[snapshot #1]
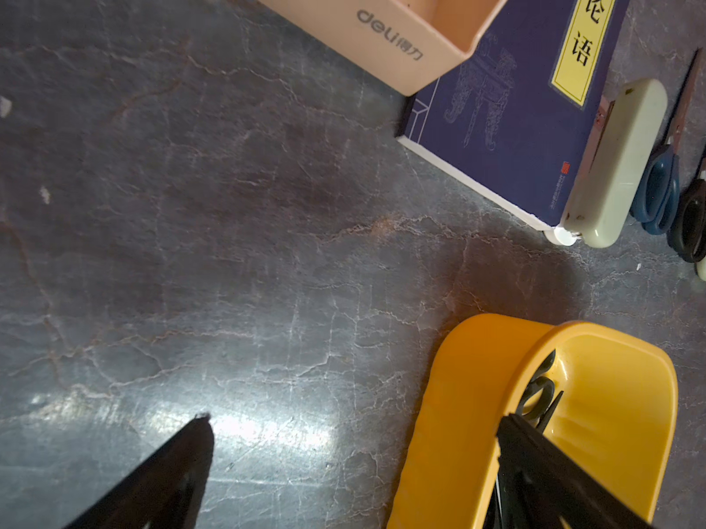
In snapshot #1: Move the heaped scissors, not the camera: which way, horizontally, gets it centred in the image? left
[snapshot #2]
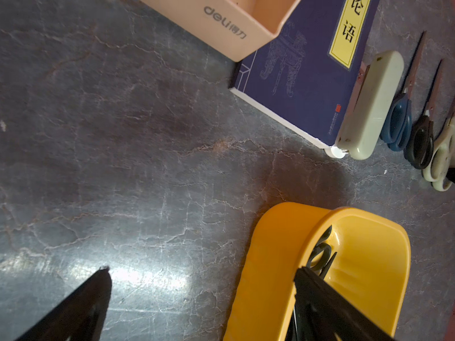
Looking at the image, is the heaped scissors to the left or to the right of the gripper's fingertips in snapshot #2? right
